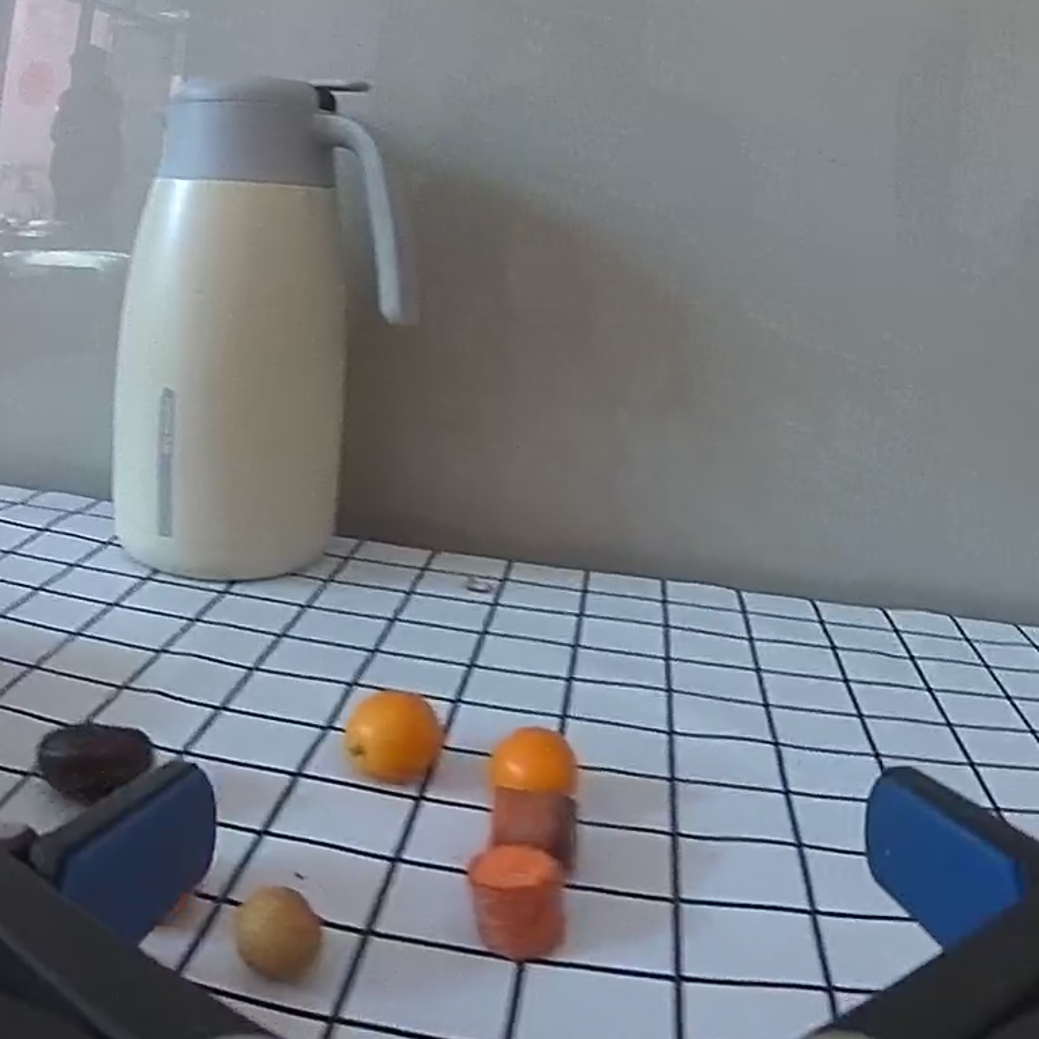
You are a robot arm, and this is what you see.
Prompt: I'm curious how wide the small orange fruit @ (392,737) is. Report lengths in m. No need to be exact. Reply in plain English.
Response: Edge to edge, the small orange fruit @ (392,737) spans 0.04 m.

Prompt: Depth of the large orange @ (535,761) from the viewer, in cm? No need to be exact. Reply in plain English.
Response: Along the camera's viewing axis, the large orange @ (535,761) is 35 cm out.

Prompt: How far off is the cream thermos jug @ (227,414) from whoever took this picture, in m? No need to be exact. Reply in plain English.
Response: Relative to the camera, the cream thermos jug @ (227,414) sits at a depth of 0.50 m.

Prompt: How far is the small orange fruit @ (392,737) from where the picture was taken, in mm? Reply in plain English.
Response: Measured from the camera, the small orange fruit @ (392,737) is 359 mm away.

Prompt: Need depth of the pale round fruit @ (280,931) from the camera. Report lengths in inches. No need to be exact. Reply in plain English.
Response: From where the picture was taken, the pale round fruit @ (280,931) is about 10 in away.

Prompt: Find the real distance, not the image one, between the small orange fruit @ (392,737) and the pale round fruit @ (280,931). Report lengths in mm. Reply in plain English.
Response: distance from the small orange fruit @ (392,737) to the pale round fruit @ (280,931) is roughly 114 mm

